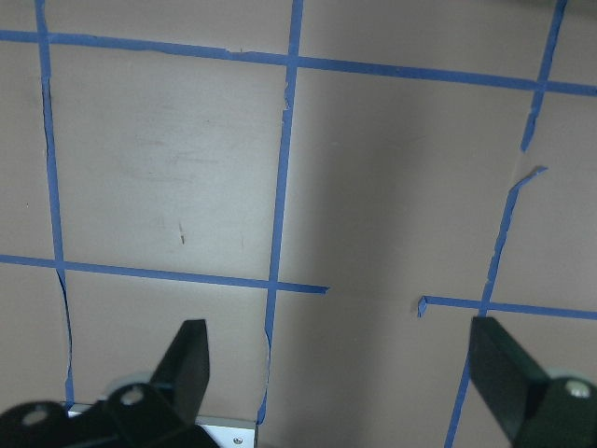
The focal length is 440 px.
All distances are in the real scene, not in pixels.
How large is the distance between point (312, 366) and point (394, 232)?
0.627ft

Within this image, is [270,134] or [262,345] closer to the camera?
[270,134]

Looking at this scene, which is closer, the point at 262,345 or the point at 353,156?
the point at 353,156

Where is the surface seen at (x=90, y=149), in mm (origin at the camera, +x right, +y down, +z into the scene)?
(-219, -73, 441)

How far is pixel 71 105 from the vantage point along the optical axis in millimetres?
428

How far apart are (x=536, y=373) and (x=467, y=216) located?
370mm

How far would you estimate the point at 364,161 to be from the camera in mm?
442

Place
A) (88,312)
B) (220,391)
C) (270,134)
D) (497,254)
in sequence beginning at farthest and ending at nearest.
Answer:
(220,391)
(88,312)
(497,254)
(270,134)

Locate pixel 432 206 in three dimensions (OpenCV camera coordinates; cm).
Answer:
(13.2, -1.6, 45.6)

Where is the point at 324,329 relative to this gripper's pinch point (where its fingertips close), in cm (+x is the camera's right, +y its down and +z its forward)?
(0.9, 8.5, 34.6)

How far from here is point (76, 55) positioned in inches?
16.28

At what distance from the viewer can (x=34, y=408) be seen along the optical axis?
0.093m

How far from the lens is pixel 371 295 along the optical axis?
49.0 cm

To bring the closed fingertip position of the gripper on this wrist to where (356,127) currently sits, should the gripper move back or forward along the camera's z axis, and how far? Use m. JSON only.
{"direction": "forward", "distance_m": 0.272}

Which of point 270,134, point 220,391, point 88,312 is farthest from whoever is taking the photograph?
point 220,391

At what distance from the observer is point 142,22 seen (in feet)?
1.322

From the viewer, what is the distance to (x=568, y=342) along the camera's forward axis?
0.505 m

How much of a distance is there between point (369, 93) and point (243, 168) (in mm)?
145

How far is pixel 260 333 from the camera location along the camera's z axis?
50.9cm

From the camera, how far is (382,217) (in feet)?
1.511

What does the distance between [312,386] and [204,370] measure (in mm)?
422

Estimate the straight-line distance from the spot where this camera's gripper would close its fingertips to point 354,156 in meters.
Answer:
0.303

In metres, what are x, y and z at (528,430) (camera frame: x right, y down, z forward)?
(0.041, 0.038, 0.079)

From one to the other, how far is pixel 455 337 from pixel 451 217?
148 mm

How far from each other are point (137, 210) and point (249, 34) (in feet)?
0.697

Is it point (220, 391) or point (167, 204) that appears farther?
point (220, 391)

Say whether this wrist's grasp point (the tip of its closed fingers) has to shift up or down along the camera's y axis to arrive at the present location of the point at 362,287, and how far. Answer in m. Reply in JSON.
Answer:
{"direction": "down", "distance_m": 0.033}
